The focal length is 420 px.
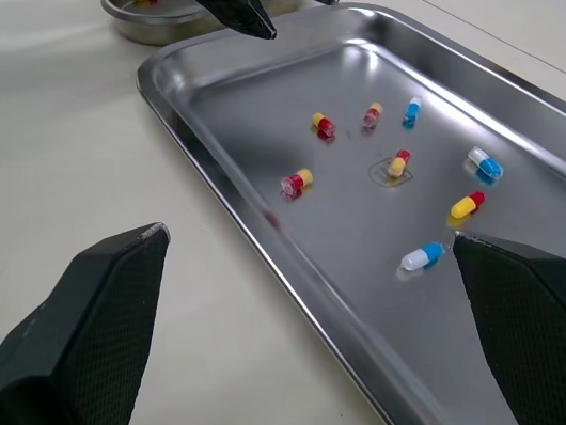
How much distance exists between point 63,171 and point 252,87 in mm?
131

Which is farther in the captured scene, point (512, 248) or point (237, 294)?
point (237, 294)

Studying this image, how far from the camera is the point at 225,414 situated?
14.6 centimetres

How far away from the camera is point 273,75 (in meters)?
0.294

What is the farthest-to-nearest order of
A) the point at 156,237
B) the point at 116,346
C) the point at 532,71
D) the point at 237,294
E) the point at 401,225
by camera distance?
the point at 532,71 > the point at 401,225 > the point at 237,294 > the point at 156,237 > the point at 116,346

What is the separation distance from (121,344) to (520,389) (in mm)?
72

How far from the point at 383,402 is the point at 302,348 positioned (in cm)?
4.1

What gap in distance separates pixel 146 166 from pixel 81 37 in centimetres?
16.8

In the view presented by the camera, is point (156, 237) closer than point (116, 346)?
No

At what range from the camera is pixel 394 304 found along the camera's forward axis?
178 millimetres

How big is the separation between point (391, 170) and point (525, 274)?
0.530ft

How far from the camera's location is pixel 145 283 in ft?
0.279

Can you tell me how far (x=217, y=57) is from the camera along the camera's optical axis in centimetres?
28.5

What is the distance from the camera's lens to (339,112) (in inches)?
10.64

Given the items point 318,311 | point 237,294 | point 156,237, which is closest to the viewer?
point 156,237

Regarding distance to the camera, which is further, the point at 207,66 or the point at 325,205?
the point at 207,66

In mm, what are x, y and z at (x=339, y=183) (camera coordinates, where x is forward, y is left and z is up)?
(228, -30, 16)

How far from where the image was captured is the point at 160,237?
3.79 inches

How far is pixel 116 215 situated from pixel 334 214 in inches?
4.29

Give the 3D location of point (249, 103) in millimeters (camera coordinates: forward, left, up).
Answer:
(272, 22, 71)

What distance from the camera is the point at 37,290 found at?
0.176 metres

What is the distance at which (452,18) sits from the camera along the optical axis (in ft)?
1.225

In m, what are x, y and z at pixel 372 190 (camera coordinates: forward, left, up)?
(0.225, -0.048, 0.012)
